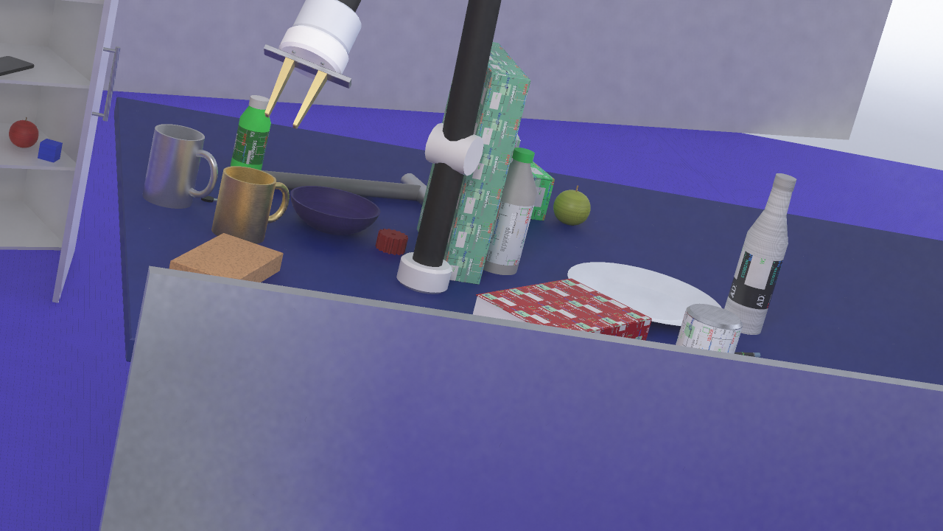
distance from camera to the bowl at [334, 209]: 2.62 m.
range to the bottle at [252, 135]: 2.71 m.
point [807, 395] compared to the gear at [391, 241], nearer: Point [807, 395].
